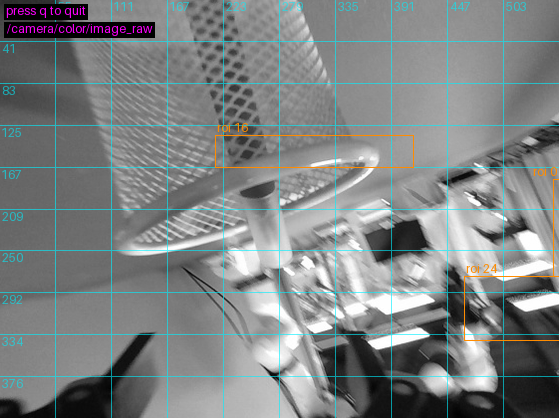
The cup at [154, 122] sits 99 mm from the camera.
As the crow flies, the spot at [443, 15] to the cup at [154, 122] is 221 mm.
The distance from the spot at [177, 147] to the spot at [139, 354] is 81 mm.
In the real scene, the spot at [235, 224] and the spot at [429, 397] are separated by 96 mm, point to point.
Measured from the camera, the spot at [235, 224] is 166 mm away.
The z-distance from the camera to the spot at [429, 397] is 111 mm.
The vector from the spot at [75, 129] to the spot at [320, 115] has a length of 171 mm.
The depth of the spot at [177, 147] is 98 mm.
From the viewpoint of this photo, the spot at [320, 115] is 108 mm away.
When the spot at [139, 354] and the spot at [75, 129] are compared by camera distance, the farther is the spot at [75, 129].
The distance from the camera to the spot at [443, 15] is 243 mm.
